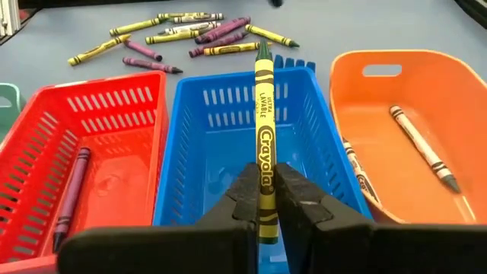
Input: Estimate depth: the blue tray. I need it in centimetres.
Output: 23.0cm
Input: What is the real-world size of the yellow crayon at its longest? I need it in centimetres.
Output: 9.3cm
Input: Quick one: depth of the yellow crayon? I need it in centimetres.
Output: 10.5cm
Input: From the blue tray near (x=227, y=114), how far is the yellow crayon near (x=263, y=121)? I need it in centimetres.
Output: 12.8cm
